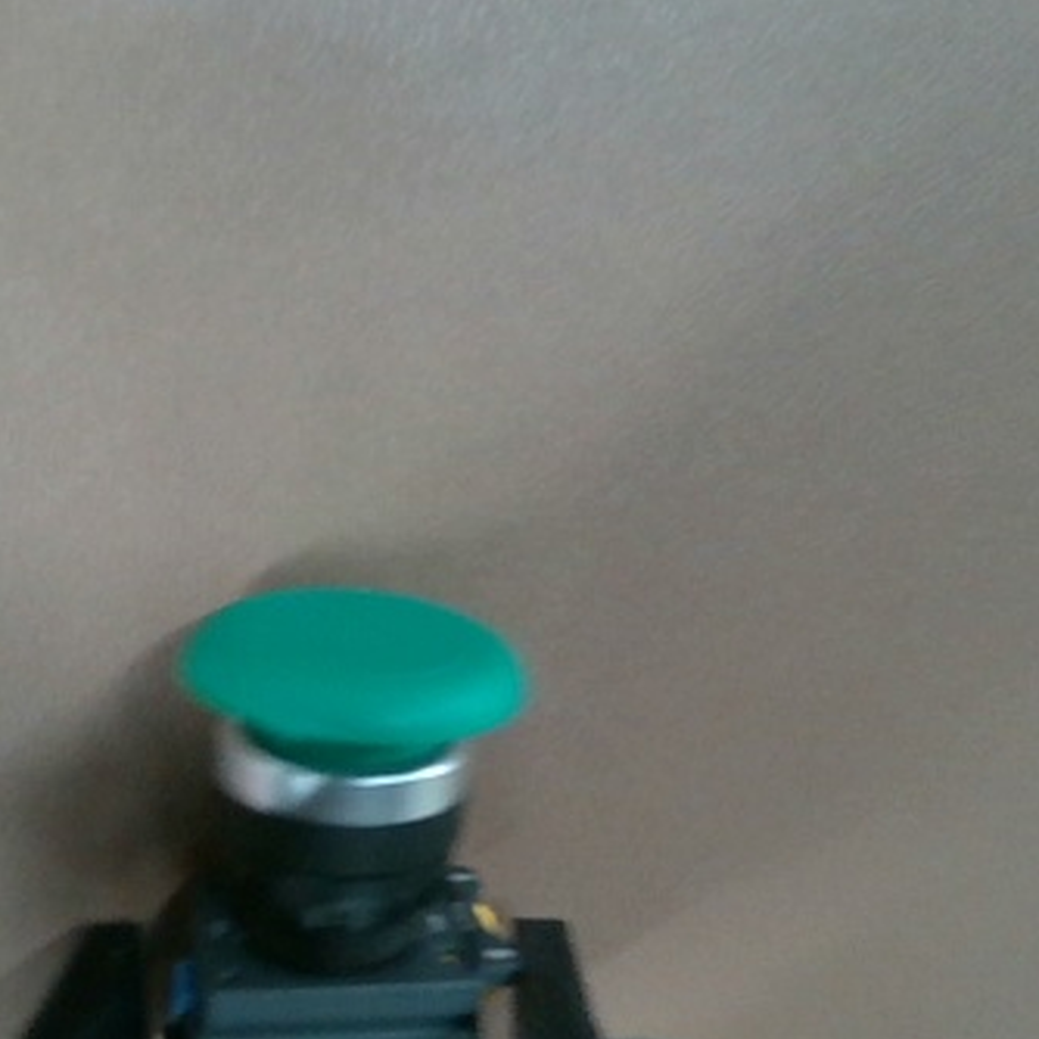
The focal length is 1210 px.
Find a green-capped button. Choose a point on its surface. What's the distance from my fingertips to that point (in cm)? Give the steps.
Where the fingertips would meet: at (329, 986), depth ≈ 16.4 cm
Green-capped button: at (343, 679), depth ≈ 13.0 cm
Forward = object depth − fingertip depth = 13.0 − 16.4 = -3.4 cm
Right of the fingertips ≈ 0.4 cm
Down from the fingertips ≈ -4.6 cm
Distance = √(forward² + right² + down²) = √((-3.4)² + 0.4² + (-4.6)²) = 5.7 cm
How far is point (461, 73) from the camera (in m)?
0.15
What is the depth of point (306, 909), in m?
0.13
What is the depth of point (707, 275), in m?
0.16
